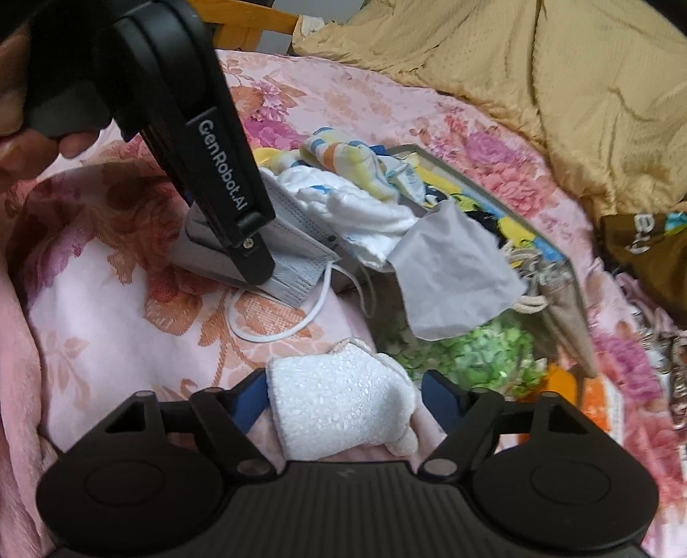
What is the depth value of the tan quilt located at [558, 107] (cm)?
61.6

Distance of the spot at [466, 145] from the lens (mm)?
598

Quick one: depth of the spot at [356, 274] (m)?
0.191

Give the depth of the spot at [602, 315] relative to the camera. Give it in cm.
38.2

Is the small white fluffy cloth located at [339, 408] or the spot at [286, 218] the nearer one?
small white fluffy cloth located at [339, 408]

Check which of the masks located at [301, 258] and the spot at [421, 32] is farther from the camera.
spot at [421, 32]

